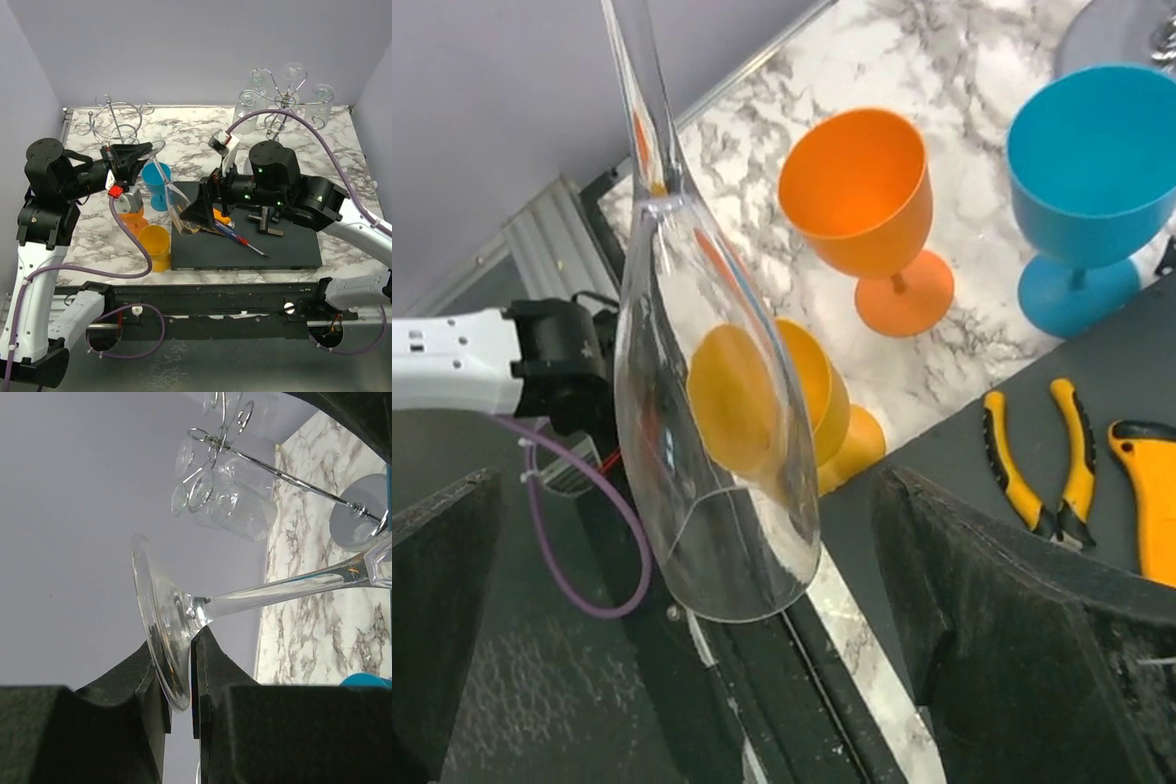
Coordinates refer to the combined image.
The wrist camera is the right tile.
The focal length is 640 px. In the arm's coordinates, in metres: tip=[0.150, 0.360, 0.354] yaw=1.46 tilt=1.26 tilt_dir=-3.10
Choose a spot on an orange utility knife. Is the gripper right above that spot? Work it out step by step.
Orange utility knife: at (1151, 492)
Going straight down, the gripper lands at: (718, 492)
Gap right in the image: about 0.136 m
Gap up in the image: about 0.034 m
Image right, in the arm's axes = (cos(yaw), sin(yaw)) = (cos(1.46), sin(1.46)) = (0.111, 0.994)
Image up, in the arm's axes = (-sin(yaw), cos(yaw)) = (-0.994, 0.111)
Move = gap right * image right + gap up * image up = 0.136 * (0.111, 0.994) + 0.034 * (-0.994, 0.111) = (-0.019, 0.139) m
Target = tip + move = (0.150, 0.360) + (-0.019, 0.139) = (0.131, 0.499) m
Length of the move = sqrt((-0.019)^2 + 0.139^2) = 0.140 m
Lined up (within 0.02 m)? 0.140 >= 0.02, so no
